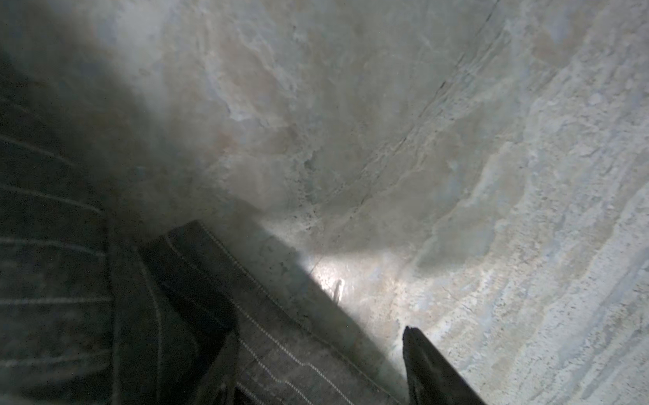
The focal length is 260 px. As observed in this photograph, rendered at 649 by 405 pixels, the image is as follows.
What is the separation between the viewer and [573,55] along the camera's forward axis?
0.295ft

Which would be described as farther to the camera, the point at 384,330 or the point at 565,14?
the point at 384,330

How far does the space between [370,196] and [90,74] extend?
102 millimetres

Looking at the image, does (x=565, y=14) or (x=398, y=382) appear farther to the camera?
(x=398, y=382)

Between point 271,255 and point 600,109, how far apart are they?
0.132 metres

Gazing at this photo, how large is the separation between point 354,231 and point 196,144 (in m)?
0.066

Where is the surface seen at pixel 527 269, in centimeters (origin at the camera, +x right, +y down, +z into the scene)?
(8.7, 2.7, 11.6)

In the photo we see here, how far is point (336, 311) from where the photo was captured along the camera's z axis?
0.382 ft

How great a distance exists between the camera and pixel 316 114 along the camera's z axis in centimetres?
9.0

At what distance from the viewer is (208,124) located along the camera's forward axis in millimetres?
89

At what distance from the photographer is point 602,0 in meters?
0.085

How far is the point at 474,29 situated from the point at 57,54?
13.4 centimetres

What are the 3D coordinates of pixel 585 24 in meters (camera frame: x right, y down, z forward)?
(0.086, -0.055, 0.087)

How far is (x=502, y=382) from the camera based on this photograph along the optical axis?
136 millimetres

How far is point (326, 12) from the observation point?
8.1 cm

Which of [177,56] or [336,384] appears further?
[336,384]

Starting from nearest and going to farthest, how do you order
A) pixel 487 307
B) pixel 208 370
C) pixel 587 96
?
pixel 208 370, pixel 587 96, pixel 487 307

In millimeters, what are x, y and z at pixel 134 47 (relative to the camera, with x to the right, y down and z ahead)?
(-61, -46, 80)

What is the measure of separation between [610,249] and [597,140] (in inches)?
1.87

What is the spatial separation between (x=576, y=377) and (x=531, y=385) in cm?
2.3

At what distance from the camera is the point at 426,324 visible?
0.122 meters

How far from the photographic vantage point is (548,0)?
0.277 ft

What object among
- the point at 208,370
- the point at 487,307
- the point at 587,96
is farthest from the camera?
the point at 487,307
